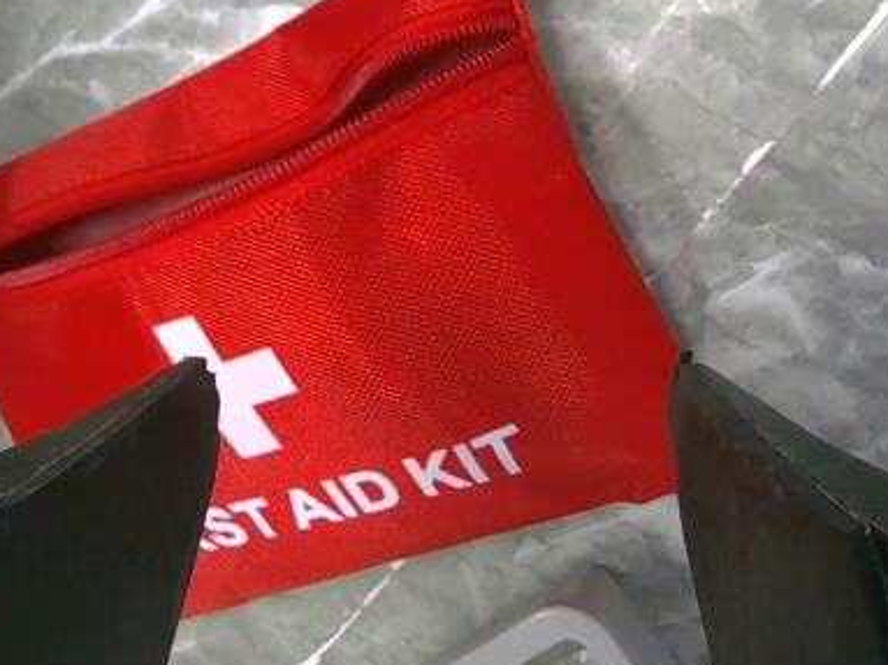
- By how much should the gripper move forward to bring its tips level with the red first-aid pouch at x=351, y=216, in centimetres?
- 4.5 centimetres.
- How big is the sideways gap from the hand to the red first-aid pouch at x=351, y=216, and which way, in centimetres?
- 2.0 centimetres to the left.
